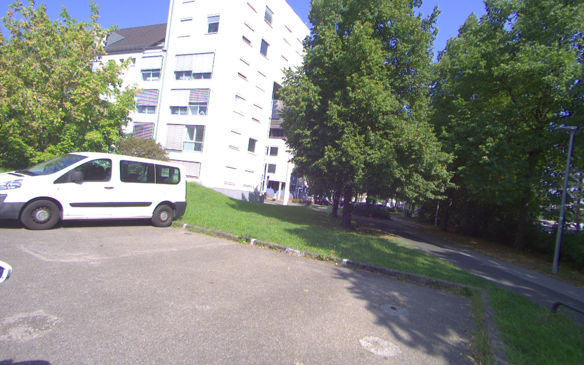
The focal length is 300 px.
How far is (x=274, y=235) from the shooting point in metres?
9.13

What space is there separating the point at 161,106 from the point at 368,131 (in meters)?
22.8

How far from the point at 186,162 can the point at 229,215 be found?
14.3 metres

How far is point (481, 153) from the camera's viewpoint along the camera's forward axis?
12.6 m

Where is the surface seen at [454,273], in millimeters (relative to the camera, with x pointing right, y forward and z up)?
(3874, 7221, -1910)

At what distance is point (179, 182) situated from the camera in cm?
955

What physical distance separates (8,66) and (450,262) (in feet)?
64.0

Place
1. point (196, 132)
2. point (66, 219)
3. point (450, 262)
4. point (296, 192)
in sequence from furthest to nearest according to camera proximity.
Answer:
point (296, 192), point (196, 132), point (450, 262), point (66, 219)

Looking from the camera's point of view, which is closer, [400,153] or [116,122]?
[400,153]

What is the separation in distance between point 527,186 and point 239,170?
21.4 m

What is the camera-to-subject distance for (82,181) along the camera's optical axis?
706 centimetres

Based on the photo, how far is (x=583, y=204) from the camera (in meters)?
49.7

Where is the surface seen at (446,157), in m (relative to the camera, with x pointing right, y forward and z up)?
(6.42, 12.54, 1.33)

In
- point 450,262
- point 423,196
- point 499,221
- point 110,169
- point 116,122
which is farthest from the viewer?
point 499,221

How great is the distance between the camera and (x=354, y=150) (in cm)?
1118

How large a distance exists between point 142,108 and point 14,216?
88.1 feet

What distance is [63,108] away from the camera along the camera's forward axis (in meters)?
14.4

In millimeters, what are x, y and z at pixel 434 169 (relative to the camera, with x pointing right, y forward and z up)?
(4919, 10448, 723)

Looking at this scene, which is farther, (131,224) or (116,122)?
(116,122)

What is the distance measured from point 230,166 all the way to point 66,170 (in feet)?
64.7

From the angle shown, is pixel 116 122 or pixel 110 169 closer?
pixel 110 169

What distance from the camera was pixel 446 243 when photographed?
14779mm

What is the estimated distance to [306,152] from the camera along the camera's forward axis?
1430 cm
